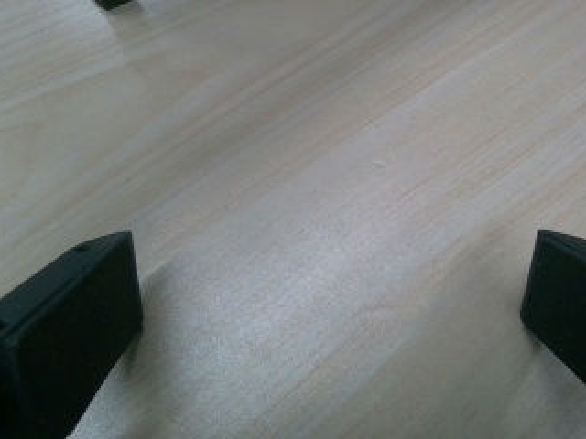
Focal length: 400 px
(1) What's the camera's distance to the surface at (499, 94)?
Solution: I'd estimate 164 mm.
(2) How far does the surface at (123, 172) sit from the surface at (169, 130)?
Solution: Approximately 26 mm.
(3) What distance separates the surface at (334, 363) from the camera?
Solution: Maybe 97 mm.
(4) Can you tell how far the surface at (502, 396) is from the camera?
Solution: That's 112 mm.
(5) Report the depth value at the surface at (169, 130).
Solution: 154 mm or so.
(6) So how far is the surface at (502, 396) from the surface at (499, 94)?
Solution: Approximately 117 mm.
